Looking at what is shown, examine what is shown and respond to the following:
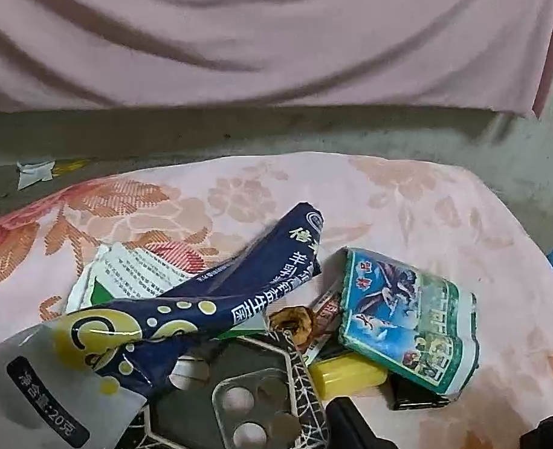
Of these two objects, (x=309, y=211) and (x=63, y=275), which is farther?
(x=309, y=211)

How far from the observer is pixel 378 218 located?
7.67 inches

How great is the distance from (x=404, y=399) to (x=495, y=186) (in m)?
1.454

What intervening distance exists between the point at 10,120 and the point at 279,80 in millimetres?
763

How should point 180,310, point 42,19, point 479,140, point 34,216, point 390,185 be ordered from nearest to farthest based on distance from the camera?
1. point 180,310
2. point 34,216
3. point 390,185
4. point 42,19
5. point 479,140

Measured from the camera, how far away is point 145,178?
18.5 centimetres

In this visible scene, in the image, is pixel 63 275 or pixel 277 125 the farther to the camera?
pixel 277 125

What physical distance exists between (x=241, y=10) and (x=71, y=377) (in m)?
0.871

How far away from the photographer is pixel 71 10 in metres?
0.636

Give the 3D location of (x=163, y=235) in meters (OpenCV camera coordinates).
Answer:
(-0.049, 0.004, 0.158)

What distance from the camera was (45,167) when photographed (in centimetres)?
96.0

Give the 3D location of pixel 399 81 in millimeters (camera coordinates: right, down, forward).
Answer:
(339, -390, 905)

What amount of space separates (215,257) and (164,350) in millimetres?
69

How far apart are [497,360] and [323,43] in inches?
33.30

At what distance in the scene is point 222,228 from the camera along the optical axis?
16.9cm

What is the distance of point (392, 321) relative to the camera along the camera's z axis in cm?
13.3

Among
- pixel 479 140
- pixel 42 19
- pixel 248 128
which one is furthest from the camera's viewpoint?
pixel 479 140

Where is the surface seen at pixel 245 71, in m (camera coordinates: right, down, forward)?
(-0.057, -0.371, 0.838)

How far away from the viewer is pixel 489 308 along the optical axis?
0.551 feet

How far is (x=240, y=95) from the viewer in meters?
0.867

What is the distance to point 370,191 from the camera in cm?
20.7

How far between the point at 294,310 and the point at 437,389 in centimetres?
6.4
